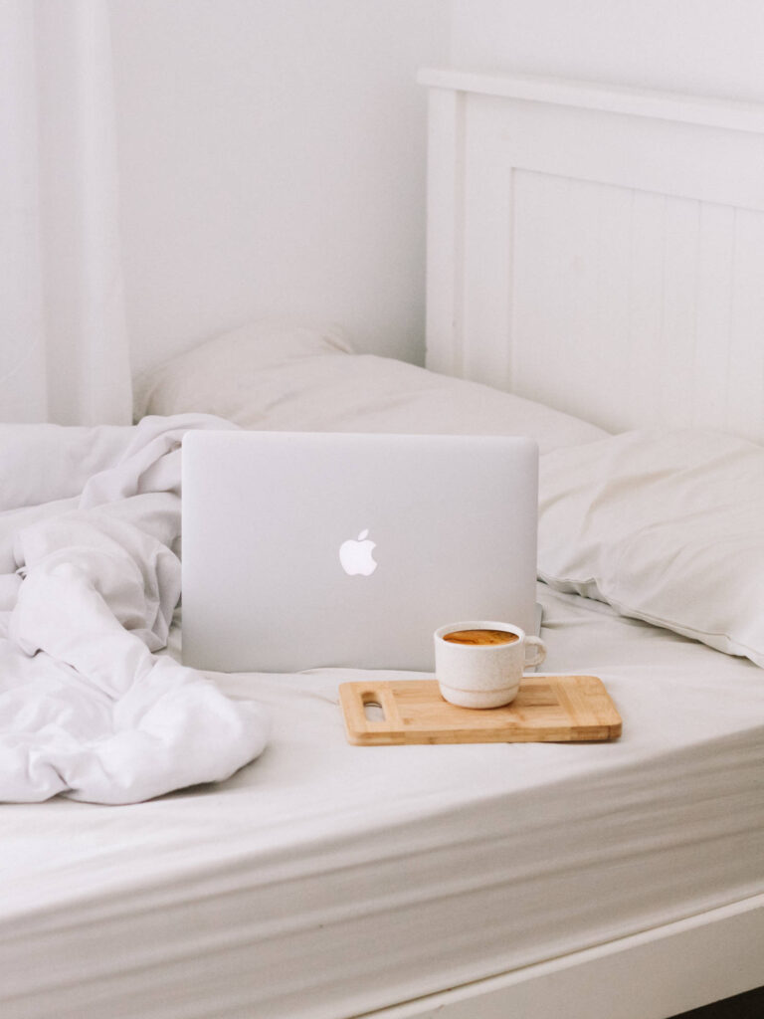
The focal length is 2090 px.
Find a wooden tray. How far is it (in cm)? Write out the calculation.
Pixel: (476, 725)
Opposite edges: (345, 713), (617, 712)
Size in the image = sqrt((617 - 345)^2 + (713 - 712)^2) = 272 px
True size ≈ 25.3 cm
Depth = focal length * true size / size in the image = 2090 * 25.3 / 272 = 194.4 cm
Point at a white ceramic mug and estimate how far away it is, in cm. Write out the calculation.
Pixel: (483, 665)
Opposite edges: (435, 675), (545, 651)
Size in the image = sqrt((545 - 435)^2 + (675 - 651)^2) = 113 px
True size ≈ 10.4 cm
Depth = focal length * true size / size in the image = 2090 * 10.4 / 113 = 192.4 cm
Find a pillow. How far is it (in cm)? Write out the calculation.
Pixel: (340, 392)
Opposite edges: (153, 372), (605, 433)
Size in the image = sqrt((605 - 153)^2 + (433 - 372)^2) = 456 px
True size ≈ 63.7 cm
Depth = focal length * true size / size in the image = 2090 * 63.7 / 456 = 292.0 cm
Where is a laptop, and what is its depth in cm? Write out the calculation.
Pixel: (350, 546)
Opposite edges: (182, 564), (534, 521)
Size in the image = sqrt((534 - 182)^2 + (564 - 521)^2) = 355 px
True size ≈ 34.8 cm
Depth = focal length * true size / size in the image = 2090 * 34.8 / 355 = 204.9 cm
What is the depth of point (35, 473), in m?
2.545
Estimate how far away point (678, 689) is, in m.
2.055
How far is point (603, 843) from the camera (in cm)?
193.5
